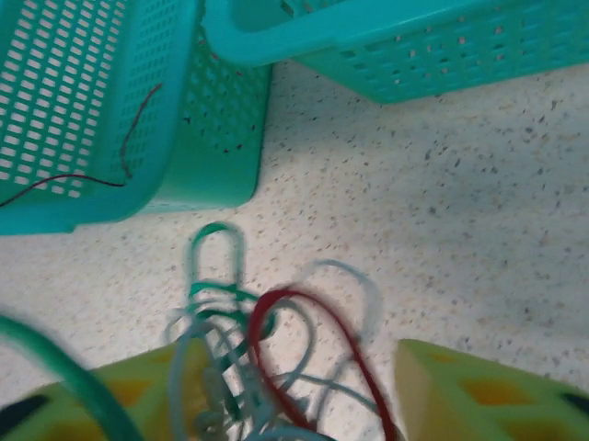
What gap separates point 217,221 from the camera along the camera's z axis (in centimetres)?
26.0

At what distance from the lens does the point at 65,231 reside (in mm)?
168

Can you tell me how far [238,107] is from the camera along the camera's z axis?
0.22m

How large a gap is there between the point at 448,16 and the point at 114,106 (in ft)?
1.15

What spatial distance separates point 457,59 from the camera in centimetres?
15.3

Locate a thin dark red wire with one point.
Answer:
[122, 152]

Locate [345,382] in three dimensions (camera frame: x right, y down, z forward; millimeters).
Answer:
(26, 83, 188)

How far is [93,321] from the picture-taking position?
30.5 cm

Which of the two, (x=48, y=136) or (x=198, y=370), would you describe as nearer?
(x=198, y=370)

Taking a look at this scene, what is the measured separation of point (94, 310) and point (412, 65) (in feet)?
1.01

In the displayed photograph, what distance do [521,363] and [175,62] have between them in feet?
0.64

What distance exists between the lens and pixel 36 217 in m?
0.18

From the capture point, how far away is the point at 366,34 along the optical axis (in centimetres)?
10.7

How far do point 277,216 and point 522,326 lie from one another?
0.15m

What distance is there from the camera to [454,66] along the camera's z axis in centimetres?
16.0

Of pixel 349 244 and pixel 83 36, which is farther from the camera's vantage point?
pixel 83 36

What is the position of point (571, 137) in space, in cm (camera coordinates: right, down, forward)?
(12.7, -4.0, 16.4)

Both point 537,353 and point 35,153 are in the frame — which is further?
point 35,153
